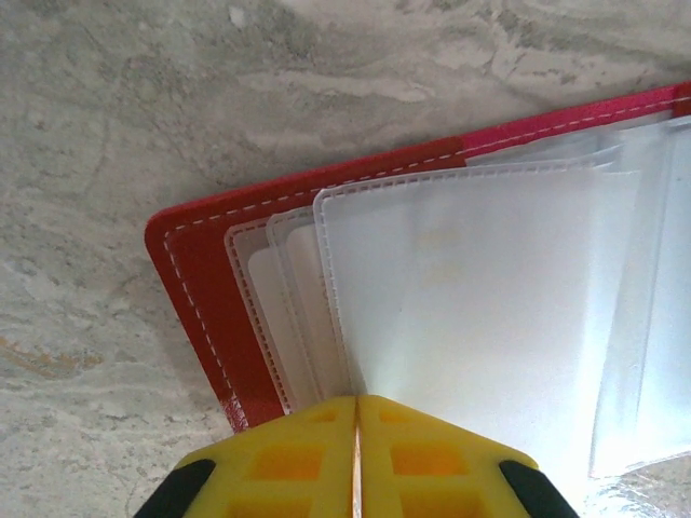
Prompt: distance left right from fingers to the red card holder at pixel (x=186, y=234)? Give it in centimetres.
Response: left by 3.1 centimetres

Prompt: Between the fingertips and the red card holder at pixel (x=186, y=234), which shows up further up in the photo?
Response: the red card holder at pixel (x=186, y=234)

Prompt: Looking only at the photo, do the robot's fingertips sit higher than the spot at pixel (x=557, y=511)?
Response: yes

